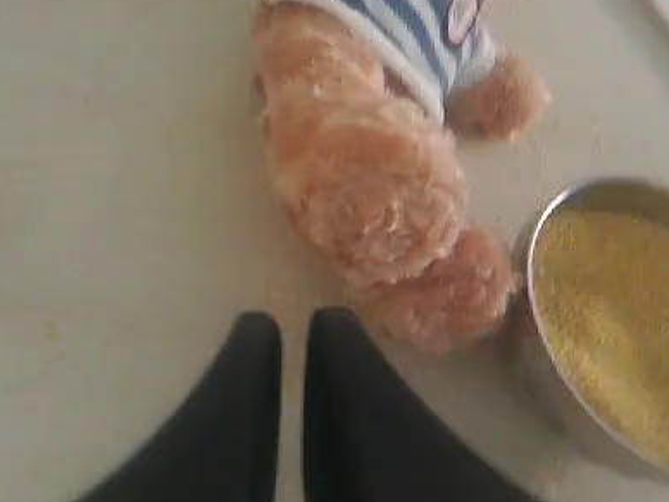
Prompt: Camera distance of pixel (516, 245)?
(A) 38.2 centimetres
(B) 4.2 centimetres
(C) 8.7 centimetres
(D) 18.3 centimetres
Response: (A) 38.2 centimetres

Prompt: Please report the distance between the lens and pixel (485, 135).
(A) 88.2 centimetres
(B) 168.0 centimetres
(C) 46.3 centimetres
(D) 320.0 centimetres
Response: (C) 46.3 centimetres

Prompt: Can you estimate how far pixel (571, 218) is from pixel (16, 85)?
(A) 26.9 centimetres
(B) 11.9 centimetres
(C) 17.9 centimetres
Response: (A) 26.9 centimetres

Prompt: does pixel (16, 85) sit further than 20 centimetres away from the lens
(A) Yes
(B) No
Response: (A) Yes

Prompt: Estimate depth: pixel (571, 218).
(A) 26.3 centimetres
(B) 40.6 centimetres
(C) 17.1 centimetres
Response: (B) 40.6 centimetres

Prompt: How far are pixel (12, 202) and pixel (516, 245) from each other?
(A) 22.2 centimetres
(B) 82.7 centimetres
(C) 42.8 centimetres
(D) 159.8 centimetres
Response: (A) 22.2 centimetres

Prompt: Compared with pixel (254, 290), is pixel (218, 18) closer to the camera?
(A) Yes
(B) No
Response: (B) No

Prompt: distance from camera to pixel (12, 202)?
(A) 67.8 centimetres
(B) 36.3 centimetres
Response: (B) 36.3 centimetres

